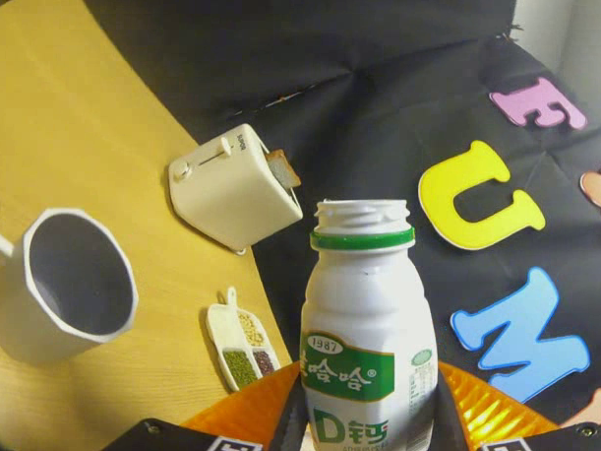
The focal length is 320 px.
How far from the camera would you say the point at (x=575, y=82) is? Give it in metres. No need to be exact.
1.00 metres

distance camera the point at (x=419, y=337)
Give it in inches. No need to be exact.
4 inches

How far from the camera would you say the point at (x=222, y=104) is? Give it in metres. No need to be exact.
0.81 metres

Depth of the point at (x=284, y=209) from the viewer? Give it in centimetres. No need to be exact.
52 centimetres

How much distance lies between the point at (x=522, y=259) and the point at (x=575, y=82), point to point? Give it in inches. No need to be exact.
51 inches

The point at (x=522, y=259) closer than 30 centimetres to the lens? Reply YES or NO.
NO

